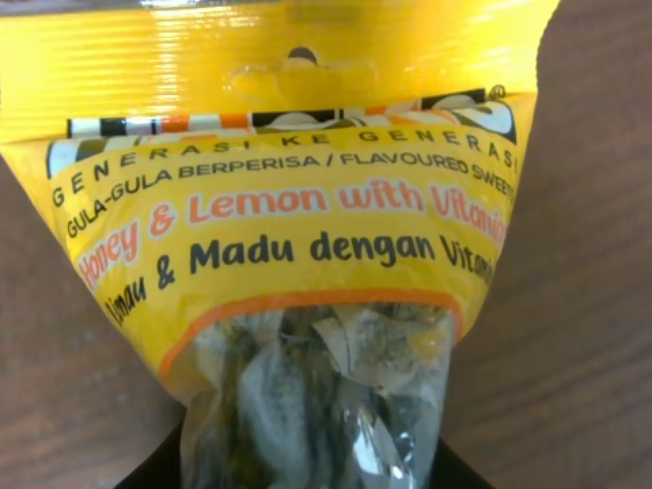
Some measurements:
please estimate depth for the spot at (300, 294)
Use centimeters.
Its depth is about 7.0 cm.
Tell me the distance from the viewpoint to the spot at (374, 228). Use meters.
I'd say 0.076 m.
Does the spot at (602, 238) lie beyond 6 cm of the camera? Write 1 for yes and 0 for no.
1
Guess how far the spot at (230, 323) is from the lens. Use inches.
It's 2.7 in away.
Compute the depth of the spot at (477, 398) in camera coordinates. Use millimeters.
The spot at (477, 398) sits about 121 mm away.
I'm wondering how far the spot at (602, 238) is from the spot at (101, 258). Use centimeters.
My estimate is 13.3 cm.
